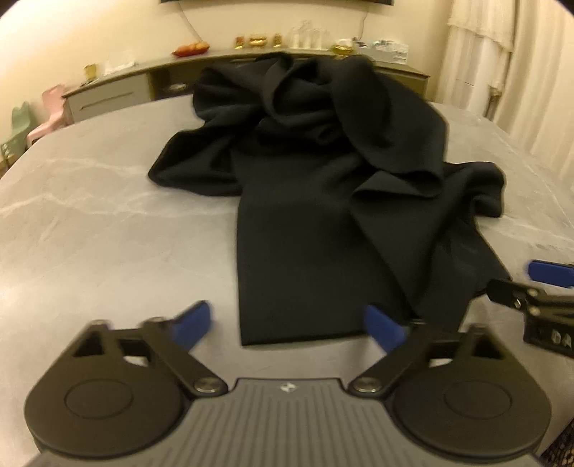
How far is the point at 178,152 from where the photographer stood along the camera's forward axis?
23.2cm

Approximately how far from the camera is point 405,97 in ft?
0.662

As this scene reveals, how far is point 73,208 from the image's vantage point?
23.3 cm

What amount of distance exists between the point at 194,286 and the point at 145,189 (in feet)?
0.471

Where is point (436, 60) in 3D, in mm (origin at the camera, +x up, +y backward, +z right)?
(1434, -1472, 1154)

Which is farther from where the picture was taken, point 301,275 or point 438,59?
point 438,59

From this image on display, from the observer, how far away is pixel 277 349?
150 millimetres

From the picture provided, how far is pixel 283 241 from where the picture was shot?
7.40 inches

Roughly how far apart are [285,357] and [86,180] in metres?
0.328

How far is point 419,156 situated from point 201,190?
7.58 inches

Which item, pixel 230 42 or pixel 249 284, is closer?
pixel 249 284

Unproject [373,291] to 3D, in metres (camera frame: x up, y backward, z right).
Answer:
(-0.030, -0.172, 0.057)

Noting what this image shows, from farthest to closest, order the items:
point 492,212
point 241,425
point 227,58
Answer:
point 227,58 → point 492,212 → point 241,425

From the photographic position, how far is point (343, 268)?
181 mm

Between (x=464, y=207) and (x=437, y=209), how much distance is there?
0.263ft

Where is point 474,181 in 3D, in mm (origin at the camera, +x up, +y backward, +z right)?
(64, -213, 183)

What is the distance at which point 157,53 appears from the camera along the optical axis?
1.262 m

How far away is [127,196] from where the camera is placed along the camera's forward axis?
245mm

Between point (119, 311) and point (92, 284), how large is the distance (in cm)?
4.1

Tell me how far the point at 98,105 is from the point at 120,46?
47.9 centimetres

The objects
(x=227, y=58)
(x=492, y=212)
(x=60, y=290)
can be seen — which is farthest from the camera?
(x=227, y=58)

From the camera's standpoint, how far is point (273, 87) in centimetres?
20.1
